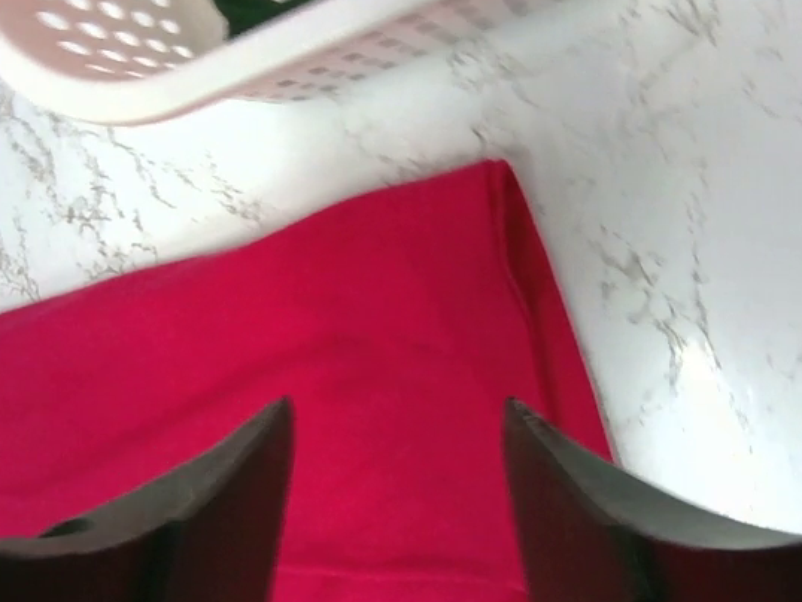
<question>Does the TCP fall short of the red cloth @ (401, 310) after 4 in along its heading? Answer yes or no.</question>
<answer>no</answer>
<question>Does the hand's line of travel pass the red cloth at a distance of 0.5 in or less? Answer yes or no.</question>
<answer>no</answer>
